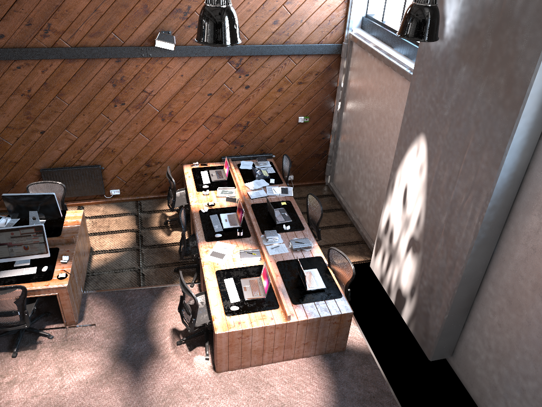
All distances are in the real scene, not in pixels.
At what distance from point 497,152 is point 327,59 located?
461cm

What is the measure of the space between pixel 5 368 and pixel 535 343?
606cm

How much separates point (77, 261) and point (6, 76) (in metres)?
3.19

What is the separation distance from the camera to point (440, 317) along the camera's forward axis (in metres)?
5.73

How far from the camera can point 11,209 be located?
22.4 ft

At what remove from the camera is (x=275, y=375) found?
5.90m

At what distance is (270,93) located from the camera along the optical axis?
8533 mm

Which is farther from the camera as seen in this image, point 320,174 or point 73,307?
point 320,174

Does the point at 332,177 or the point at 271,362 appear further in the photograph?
the point at 332,177

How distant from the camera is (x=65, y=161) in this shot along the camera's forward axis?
27.3 feet

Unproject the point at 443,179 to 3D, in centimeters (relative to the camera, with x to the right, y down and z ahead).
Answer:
(199, -28, 542)

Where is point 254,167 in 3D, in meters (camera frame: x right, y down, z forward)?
(-0.31, -0.67, 8.81)

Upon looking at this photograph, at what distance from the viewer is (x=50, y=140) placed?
26.4ft

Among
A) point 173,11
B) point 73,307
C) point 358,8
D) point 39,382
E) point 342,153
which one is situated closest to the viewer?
point 39,382

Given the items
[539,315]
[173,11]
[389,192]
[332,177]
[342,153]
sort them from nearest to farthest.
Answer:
1. [539,315]
2. [389,192]
3. [173,11]
4. [342,153]
5. [332,177]

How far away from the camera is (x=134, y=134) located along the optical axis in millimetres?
8342

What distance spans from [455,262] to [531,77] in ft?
7.18

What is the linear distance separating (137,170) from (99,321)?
3.19 metres

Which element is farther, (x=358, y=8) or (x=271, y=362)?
(x=358, y=8)

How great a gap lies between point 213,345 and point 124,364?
113cm

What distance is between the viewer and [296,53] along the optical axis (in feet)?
26.9

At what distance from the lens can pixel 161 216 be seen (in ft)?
28.3

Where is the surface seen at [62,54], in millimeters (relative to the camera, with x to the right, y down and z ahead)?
(-3246, -2308, 7296)
